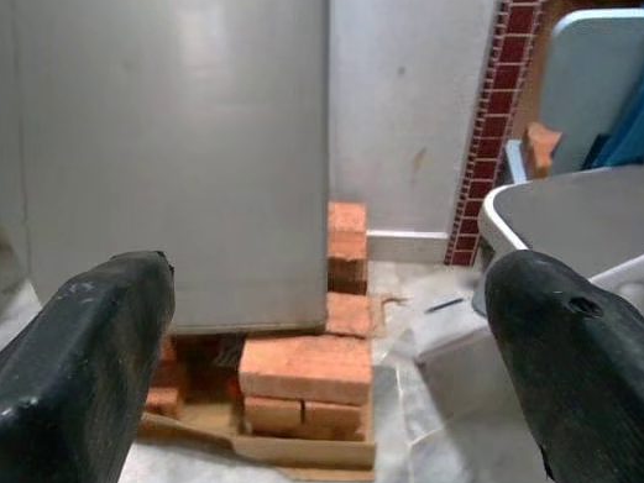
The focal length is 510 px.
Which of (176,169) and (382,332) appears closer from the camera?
(176,169)

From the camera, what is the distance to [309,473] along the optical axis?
0.871 metres

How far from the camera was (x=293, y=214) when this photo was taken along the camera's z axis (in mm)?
694

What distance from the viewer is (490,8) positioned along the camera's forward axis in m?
0.928

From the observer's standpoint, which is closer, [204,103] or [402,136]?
[204,103]

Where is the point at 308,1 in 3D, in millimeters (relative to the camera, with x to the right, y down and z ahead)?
(-15, -245, 518)

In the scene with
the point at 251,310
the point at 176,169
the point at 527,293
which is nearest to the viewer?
the point at 527,293

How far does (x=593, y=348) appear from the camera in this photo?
0.071 metres

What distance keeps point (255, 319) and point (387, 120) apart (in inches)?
20.18

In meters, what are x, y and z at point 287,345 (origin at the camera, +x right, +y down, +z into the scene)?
(-0.059, 0.175, 0.841)

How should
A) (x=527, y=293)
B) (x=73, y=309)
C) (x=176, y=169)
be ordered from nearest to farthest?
(x=73, y=309) → (x=527, y=293) → (x=176, y=169)

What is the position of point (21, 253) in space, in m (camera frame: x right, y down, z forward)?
(-0.435, 0.018, 0.705)

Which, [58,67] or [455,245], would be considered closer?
[58,67]

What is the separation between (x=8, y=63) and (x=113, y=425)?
60.1 centimetres

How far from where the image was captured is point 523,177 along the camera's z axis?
3.471ft

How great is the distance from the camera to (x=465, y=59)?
98.2cm

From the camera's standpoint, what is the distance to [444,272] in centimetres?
125.7

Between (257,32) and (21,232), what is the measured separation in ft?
1.422

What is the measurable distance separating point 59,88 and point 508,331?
0.600 meters

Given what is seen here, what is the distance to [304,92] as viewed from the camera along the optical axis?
579mm

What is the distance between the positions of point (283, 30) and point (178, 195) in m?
0.252

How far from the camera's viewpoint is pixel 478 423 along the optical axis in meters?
0.944

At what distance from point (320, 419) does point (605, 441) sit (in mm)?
828
